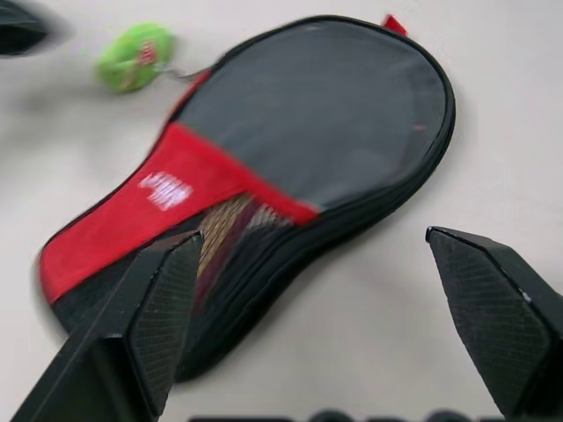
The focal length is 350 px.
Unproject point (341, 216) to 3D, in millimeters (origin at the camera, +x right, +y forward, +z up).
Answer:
(34, 183, -3)

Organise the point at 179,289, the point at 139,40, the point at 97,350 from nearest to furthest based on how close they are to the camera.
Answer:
the point at 97,350 < the point at 179,289 < the point at 139,40

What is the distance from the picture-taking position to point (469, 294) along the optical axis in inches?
3.29

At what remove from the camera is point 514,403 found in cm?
6.7

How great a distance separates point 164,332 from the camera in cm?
7.3

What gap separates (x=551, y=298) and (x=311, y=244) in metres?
0.120

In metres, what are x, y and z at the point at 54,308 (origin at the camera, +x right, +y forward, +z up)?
(-0.120, 0.184, -0.053)

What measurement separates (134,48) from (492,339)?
1.034 ft

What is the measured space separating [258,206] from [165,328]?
0.120 meters

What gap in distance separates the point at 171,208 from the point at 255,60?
13.6 centimetres

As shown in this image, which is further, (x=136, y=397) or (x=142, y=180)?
(x=142, y=180)

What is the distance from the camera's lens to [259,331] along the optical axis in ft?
0.579

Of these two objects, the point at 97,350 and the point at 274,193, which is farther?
the point at 274,193

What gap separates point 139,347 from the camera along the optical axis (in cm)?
6.1

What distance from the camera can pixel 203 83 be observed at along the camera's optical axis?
259mm

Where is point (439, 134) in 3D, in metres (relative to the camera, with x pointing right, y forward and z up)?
(0.095, 0.203, 0.045)

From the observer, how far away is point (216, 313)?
164mm

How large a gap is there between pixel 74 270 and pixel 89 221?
3.1 centimetres

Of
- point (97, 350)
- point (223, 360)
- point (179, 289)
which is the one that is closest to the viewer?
point (97, 350)

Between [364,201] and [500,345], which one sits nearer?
[500,345]

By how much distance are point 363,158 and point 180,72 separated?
7.75 inches

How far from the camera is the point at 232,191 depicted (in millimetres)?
197

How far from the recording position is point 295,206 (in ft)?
0.609
